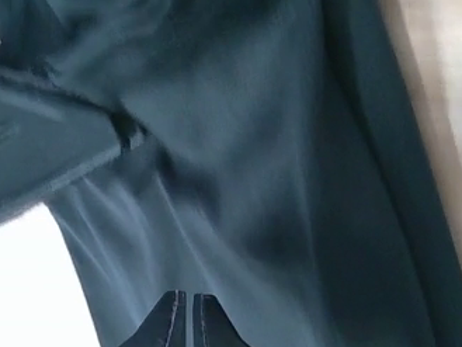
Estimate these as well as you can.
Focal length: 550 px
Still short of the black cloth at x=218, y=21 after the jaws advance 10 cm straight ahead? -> no
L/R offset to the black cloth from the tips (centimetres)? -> About 0.8 cm right.
